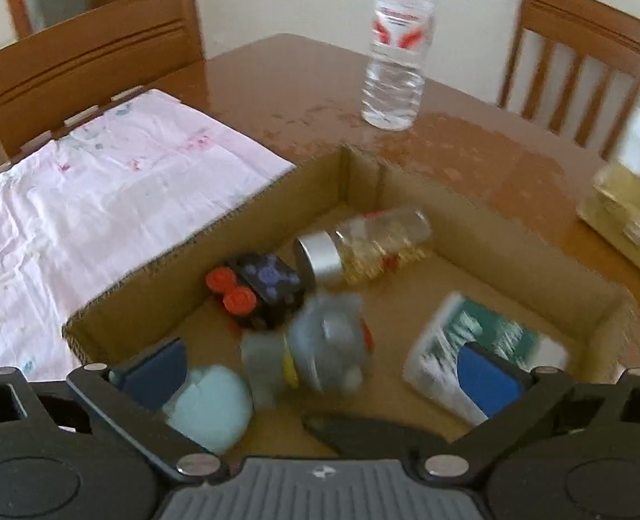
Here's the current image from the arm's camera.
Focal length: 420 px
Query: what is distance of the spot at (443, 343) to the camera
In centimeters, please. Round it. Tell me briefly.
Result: Roughly 22 centimeters from the viewpoint.
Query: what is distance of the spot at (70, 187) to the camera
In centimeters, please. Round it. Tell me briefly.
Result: Roughly 39 centimeters from the viewpoint.
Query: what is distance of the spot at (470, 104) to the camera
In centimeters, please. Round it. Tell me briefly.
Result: Roughly 52 centimeters from the viewpoint.
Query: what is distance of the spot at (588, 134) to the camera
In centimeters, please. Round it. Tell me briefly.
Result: Roughly 91 centimeters from the viewpoint.
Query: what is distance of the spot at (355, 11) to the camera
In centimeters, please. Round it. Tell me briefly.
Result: Roughly 124 centimeters from the viewpoint.
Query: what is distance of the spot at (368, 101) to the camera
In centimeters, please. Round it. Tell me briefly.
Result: Roughly 45 centimeters from the viewpoint.
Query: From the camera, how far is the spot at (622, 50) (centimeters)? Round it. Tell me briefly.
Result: It's 73 centimeters away.
